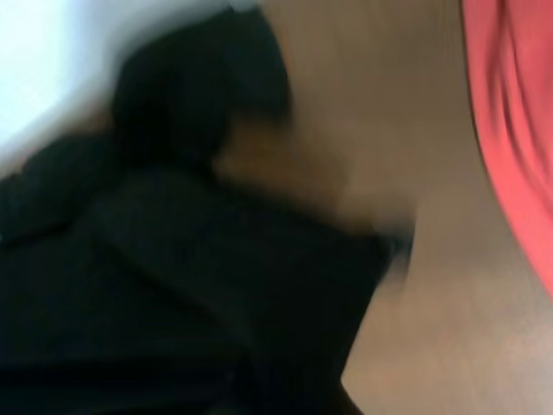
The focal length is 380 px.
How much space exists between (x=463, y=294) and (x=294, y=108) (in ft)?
0.92

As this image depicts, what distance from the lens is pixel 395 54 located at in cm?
41.0

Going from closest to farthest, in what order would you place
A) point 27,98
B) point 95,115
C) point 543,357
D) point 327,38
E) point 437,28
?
point 543,357 → point 437,28 → point 327,38 → point 27,98 → point 95,115

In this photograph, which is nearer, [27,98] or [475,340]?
[475,340]

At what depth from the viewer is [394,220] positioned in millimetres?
403

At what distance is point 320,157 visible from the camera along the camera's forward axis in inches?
17.39

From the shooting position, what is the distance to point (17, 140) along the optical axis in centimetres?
65.3

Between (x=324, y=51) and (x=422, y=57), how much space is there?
11.3cm

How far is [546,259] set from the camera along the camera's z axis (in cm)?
34.2

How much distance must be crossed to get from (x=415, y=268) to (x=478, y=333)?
85 mm

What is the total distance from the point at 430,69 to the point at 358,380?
1.137ft

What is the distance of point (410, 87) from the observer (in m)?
0.40

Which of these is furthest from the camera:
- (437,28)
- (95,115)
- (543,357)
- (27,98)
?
(95,115)

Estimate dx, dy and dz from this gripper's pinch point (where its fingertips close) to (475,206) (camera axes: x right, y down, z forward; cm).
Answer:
(19.8, -3.5, 27.6)

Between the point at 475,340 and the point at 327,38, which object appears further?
the point at 327,38

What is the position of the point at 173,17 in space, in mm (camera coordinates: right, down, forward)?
(-134, -247, 486)

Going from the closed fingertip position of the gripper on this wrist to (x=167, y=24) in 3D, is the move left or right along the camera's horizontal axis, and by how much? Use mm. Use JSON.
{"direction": "left", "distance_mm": 144}

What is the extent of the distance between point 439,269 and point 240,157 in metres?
0.27

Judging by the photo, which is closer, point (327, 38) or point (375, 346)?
point (375, 346)

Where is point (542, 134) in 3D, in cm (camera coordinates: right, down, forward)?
(24.9, -6.9, 34.3)

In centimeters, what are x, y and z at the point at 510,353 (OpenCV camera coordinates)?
(22.5, 14.0, 35.1)

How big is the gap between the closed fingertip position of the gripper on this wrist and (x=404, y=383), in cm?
35.7

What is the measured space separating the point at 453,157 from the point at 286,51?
0.24 meters

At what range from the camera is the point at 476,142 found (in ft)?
1.22

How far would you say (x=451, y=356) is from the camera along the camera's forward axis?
373 mm

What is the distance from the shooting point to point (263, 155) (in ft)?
1.55

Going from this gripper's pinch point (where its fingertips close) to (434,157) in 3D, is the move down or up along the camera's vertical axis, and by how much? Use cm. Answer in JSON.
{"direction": "up", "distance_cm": 8.7}
